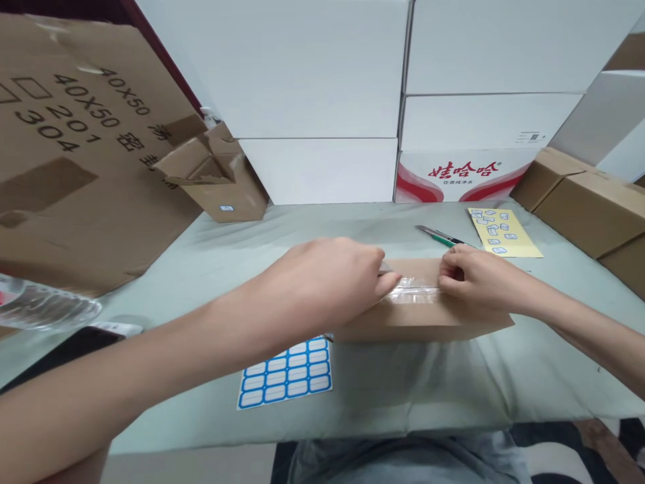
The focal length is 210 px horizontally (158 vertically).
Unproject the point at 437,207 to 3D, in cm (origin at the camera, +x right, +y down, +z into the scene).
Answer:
(33.0, -13.3, 54.7)

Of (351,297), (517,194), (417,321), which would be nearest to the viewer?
(351,297)

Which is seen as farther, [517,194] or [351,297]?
[517,194]

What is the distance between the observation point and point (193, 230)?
64.4 centimetres

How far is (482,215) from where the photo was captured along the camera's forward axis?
47.8 centimetres

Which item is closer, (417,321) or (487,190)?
(417,321)

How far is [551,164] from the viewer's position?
0.385 m

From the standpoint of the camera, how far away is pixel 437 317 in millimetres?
207

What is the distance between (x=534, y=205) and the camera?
1.469 feet

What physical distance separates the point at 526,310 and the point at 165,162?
2.181 feet

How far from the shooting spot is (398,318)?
0.708ft

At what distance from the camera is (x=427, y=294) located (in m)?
0.223

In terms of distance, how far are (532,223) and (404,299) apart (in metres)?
0.515

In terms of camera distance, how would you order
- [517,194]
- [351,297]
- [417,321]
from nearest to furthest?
[351,297] → [417,321] → [517,194]

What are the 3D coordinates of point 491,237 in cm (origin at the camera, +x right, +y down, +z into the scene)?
(40.3, -1.3, 42.5)

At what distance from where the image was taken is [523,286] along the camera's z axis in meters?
0.144

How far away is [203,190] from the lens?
548 millimetres

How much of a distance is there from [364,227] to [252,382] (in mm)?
418

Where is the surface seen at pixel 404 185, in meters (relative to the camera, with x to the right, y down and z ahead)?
(0.222, -0.202, 0.535)

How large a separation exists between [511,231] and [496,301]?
16.97 inches

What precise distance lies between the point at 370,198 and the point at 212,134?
1.524ft

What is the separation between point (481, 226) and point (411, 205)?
20.3cm

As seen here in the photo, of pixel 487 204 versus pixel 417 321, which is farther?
pixel 487 204
